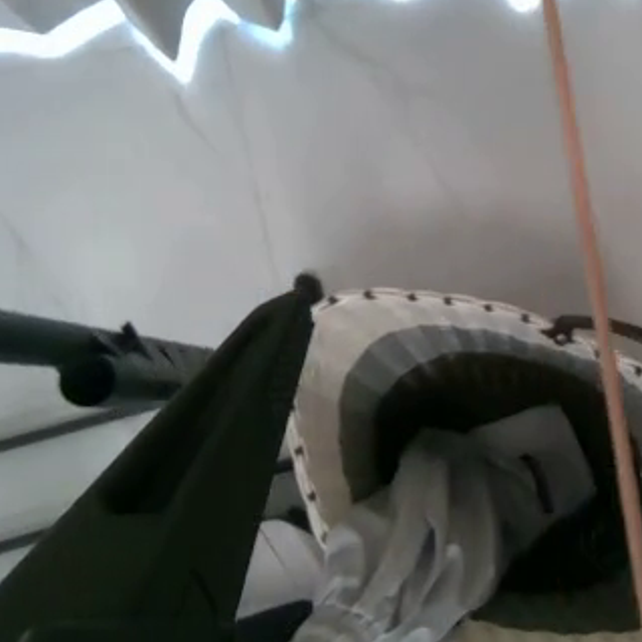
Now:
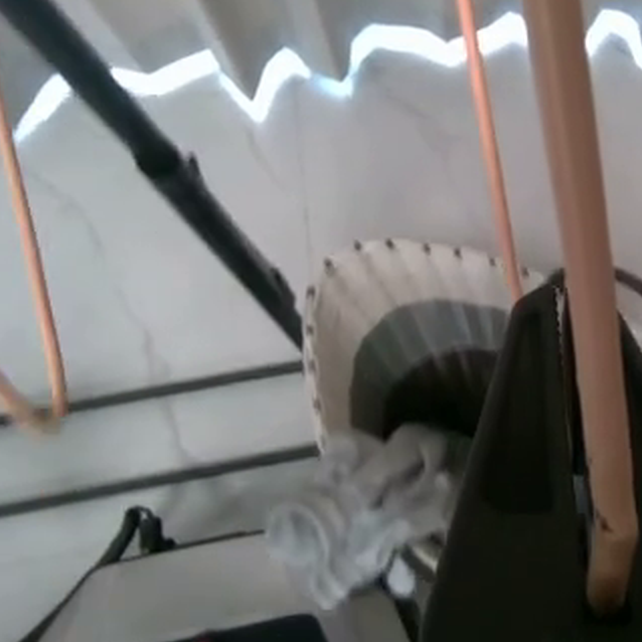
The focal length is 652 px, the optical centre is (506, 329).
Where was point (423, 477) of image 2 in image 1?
[436, 556]
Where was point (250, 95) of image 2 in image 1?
[171, 54]
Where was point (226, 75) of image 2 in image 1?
[137, 28]
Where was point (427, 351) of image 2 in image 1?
[413, 361]
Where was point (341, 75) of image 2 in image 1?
[275, 22]
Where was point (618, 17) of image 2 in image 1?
out of view
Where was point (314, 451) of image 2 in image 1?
hidden
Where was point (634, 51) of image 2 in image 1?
out of view
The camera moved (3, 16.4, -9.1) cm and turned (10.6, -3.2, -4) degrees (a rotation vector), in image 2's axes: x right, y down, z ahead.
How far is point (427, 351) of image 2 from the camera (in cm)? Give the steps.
Match in image 1: (413, 361)
Lens distortion: small
Without the rotation = (413, 361) rotated by (-10.6, 3.2, 4) degrees = (442, 478)
Disparity in y = 478 - 351 = 127 px
Pixels from centre = 478 - 329 = 149 px
Depth = (focal length * move down - pixels from centre * move ahead) / disparity = (652 * 16.4 - 149 * (-9.1)) / 127 = (10692.8 - (-1355.9)) / 127 = 12048.7 / 127 = 94.9 cm
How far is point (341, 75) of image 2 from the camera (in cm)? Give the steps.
Match in image 1: (275, 22)
Lens distortion: small
Without the rotation = (275, 22) rotated by (-10.6, 3.2, 4) degrees = (345, 150)
Disparity in y = 150 - 75 = 75 px
Pixels from centre = 150 - 329 = -179 px
Depth = (focal length * move down - pixels from centre * move ahead) / disparity = (652 * 16.4 - (-179) * (-9.1)) / 75 = (10692.8 - 1628.9) / 75 = 9063.9 / 75 = 120.9 cm
